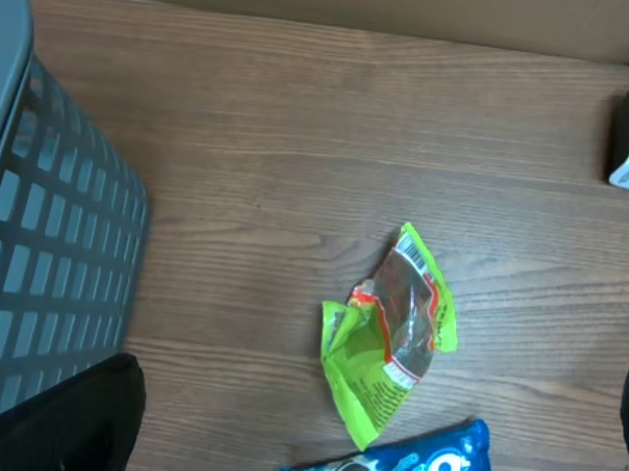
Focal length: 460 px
1. left or right for the basket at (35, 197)
left
2. fingertips to the basket, forward component along the gripper's axis only?
17.6 centimetres
3. Relative to my fingertips, how far to the side is the green packet?
right 0.7 centimetres
4. How far is the green packet from me, looking through this camera?
40.7 centimetres
